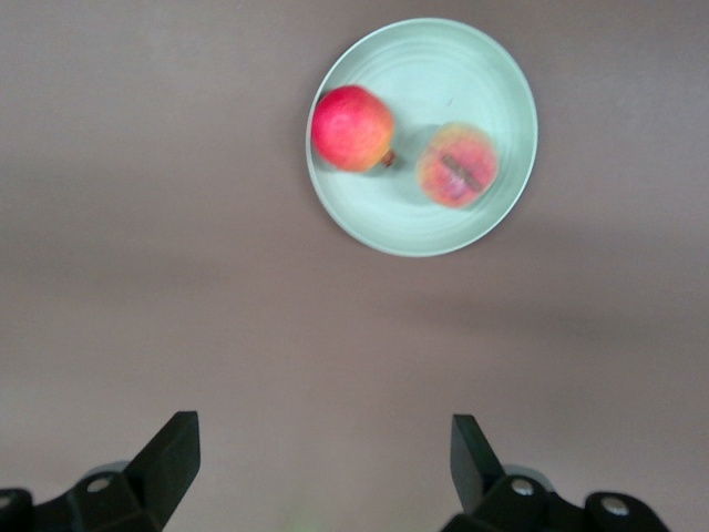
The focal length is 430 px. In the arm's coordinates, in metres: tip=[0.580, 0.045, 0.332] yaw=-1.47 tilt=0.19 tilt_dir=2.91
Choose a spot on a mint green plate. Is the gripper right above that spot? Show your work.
Mint green plate: at (439, 72)
Spot straight below the gripper: (362, 239)
Offset right in the picture ≈ 0.076 m
Offset up in the picture ≈ 0.166 m
Picture right, in the arm's axes = (cos(yaw), sin(yaw)) = (cos(-1.47), sin(-1.47)) = (0.101, -0.995)
Picture up, in the arm's axes = (-sin(yaw), cos(yaw)) = (0.995, 0.101)
Move = offset right × picture right + offset up × picture up = 0.076 × (0.101, -0.995) + 0.166 × (0.995, 0.101) = (0.173, -0.059) m
Goal = tip + move = (0.580, 0.045) + (0.173, -0.059) = (0.753, -0.014) m
Distance to move = √(0.173² + (-0.059)²) = 0.183 m
Lined up (within 0.02 m)? 0.183 ≥ 0.02, so no
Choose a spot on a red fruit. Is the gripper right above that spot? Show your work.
Red fruit: at (352, 122)
Spot straight below the gripper: (362, 239)
Offset right in the picture ≈ -0.005 m
Offset up in the picture ≈ 0.118 m
Picture right, in the arm's axes = (cos(yaw), sin(yaw)) = (cos(-1.47), sin(-1.47)) = (0.101, -0.995)
Picture up, in the arm's axes = (-sin(yaw), cos(yaw)) = (0.995, 0.101)
Move = offset right × picture right + offset up × picture up = -0.005 × (0.101, -0.995) + 0.118 × (0.995, 0.101) = (0.117, 0.017) m
Goal = tip + move = (0.580, 0.045) + (0.117, 0.017) = (0.697, 0.062) m
Distance to move = √(0.117² + 0.017²) = 0.118 m
Lined up (within 0.02 m)? 0.118 ≥ 0.02, so no
